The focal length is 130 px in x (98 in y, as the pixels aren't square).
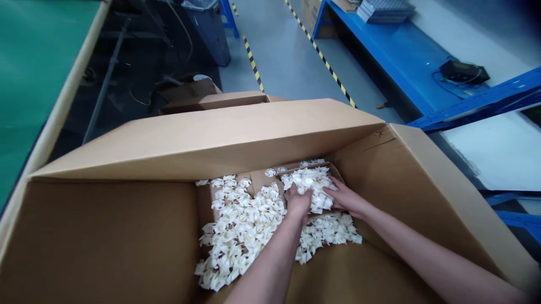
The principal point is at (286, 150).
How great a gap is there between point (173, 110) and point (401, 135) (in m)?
0.895

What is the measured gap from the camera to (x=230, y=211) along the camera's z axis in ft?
1.487

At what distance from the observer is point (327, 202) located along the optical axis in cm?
36.6

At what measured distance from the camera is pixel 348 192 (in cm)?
31.3

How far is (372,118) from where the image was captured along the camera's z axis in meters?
0.264

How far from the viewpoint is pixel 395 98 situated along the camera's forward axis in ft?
4.390

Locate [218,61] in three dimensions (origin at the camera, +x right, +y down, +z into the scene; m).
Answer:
(-0.617, -1.078, 1.216)

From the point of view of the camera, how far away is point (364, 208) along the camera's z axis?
267 mm

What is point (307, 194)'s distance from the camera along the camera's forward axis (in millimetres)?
329

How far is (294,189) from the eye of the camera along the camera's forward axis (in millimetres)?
366

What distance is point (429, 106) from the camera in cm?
79.6

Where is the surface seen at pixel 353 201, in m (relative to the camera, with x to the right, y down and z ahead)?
(0.146, 0.149, 0.287)

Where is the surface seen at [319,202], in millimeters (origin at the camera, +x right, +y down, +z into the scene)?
(91, 193, 363)
